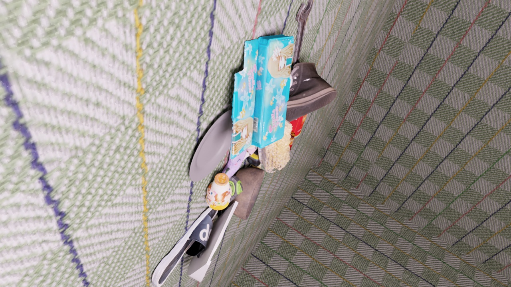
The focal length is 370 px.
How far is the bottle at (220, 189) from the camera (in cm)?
91.5
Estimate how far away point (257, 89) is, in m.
0.711
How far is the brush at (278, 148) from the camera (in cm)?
100.1
